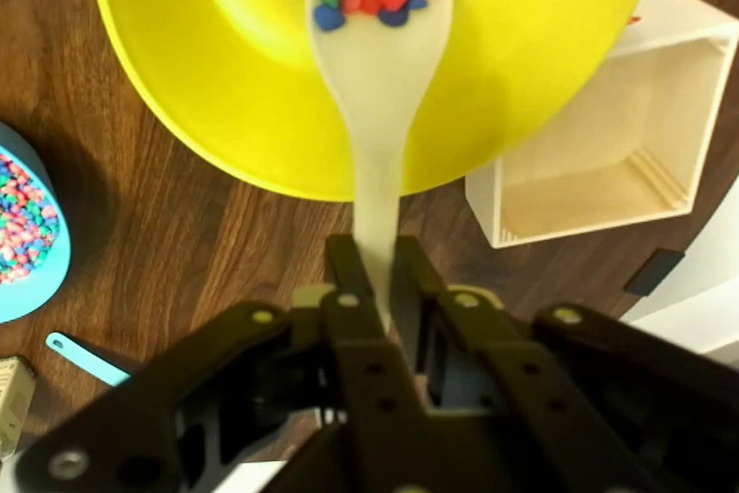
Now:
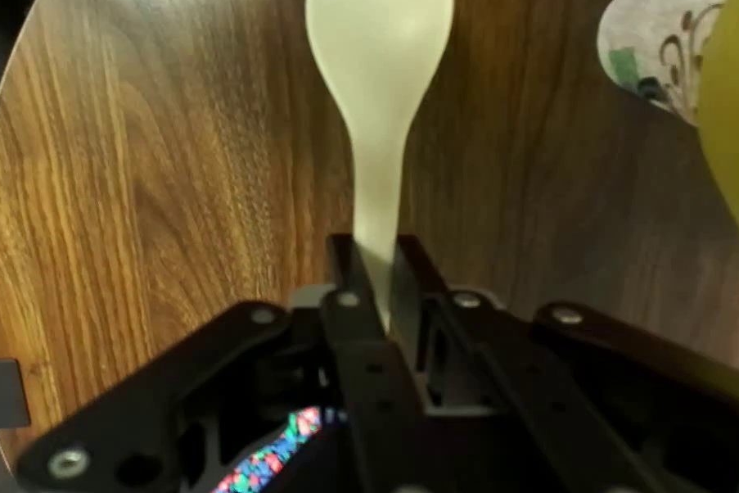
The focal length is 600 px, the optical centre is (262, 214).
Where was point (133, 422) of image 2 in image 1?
on the gripper
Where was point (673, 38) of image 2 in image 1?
out of view
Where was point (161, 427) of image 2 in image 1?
on the gripper
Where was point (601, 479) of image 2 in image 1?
on the gripper
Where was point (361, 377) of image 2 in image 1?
on the gripper
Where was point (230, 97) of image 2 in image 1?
out of view
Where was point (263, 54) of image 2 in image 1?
out of view
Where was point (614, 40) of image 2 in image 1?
out of view
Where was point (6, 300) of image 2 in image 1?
out of view
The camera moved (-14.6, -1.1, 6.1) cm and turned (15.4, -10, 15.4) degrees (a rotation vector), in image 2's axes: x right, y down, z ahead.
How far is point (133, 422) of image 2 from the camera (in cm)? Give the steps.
In image 1: it moves with the camera, so can't triangulate
Depth ≈ 9.1 cm
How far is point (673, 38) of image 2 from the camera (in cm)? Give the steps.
In image 1: out of view, so can't triangulate
Depth ≈ 23.4 cm
